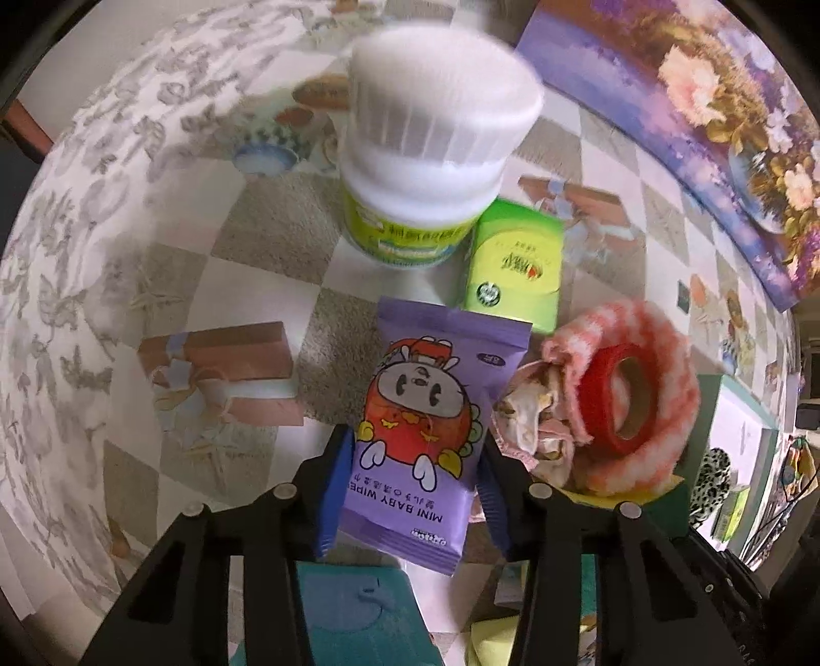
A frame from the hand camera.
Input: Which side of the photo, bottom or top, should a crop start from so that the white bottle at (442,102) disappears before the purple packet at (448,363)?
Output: top
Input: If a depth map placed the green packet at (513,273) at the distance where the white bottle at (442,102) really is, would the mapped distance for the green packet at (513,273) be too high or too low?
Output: too low
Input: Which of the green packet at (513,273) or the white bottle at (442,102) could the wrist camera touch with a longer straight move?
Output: the green packet
